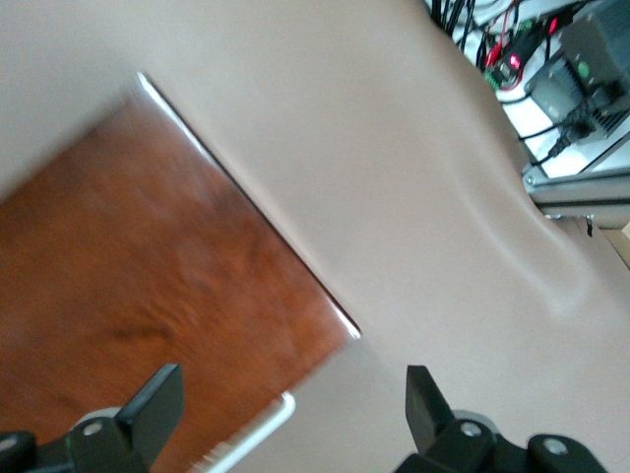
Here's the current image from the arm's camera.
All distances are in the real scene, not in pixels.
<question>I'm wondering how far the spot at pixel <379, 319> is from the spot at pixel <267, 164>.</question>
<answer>The distance is about 25.9 cm.</answer>
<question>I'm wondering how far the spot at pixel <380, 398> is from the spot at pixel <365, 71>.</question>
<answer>The distance is about 44.7 cm.</answer>
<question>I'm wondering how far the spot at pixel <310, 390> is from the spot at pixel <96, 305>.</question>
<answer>The distance is about 32.4 cm.</answer>
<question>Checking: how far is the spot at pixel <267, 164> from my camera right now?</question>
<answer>The depth is 49.8 cm.</answer>
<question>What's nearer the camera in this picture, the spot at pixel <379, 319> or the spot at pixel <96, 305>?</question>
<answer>The spot at pixel <96, 305>, I think.</answer>
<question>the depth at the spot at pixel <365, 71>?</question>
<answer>Around 50.4 cm.</answer>
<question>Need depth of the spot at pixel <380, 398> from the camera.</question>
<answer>Roughly 53.2 cm from the viewpoint.</answer>
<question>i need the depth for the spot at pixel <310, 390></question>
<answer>Roughly 52.2 cm.</answer>
